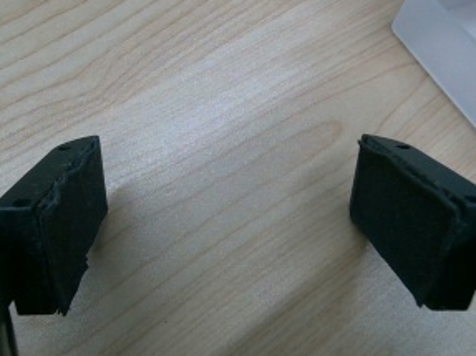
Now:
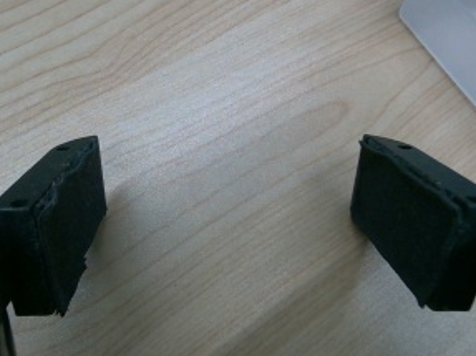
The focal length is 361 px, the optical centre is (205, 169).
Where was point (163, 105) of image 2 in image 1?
[151, 128]
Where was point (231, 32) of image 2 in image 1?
[221, 49]
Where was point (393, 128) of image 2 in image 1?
hidden
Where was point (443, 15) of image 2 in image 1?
[437, 31]
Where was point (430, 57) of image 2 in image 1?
[424, 72]
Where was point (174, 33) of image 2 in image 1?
[162, 52]
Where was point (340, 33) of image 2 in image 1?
[333, 49]
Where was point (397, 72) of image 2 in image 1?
[391, 88]
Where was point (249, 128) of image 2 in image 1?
[241, 151]
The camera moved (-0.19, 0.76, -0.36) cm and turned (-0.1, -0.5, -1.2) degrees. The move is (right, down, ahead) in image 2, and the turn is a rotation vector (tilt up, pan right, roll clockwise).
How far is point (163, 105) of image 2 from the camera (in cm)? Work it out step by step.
In image 1: (151, 128)
Lens distortion: small
With the camera's turn undone = (151, 128) rotated by (0.1, 0.5, 1.2) degrees = (155, 126)
Parallax in y = 126 − 105 = 21 px
Pixels from centre = 126 − 169 = -43 px
Depth = (focal length × move down − pixels from centre × move ahead) ÷ parallax = (361 × 0.76 − (-43) × (-0.36)) ÷ 21 = (274.36 − 15.48) ÷ 21 = 258.88 ÷ 21 = 12.3 cm
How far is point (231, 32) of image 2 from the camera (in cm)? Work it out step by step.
In image 1: (221, 49)
Lens distortion: small
With the camera's turn undone = (221, 49) rotated by (0.1, 0.5, 1.2) degrees = (227, 49)
Parallax in y = 49 − 32 = 17 px
Pixels from centre = 49 − 169 = -120 px
Depth = (focal length × move down − pixels from centre × move ahead) ÷ parallax = (361 × 0.76 − (-120) × (-0.36)) ÷ 17 = (274.36 − 43.2) ÷ 17 = 231.16 ÷ 17 = 13.6 cm
